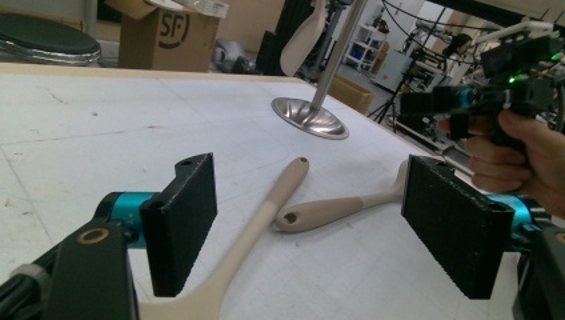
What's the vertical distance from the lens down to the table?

It's 171 millimetres up.

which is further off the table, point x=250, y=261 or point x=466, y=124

Point x=466, y=124 is higher.

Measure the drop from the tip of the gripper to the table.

The tips are 114 millimetres up.

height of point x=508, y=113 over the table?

Its height is 150 millimetres.

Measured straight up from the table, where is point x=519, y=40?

It's 209 millimetres up.

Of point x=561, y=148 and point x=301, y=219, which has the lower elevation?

It's point x=301, y=219.

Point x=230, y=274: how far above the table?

Its height is 0 millimetres.

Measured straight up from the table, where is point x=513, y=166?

Its height is 108 millimetres.

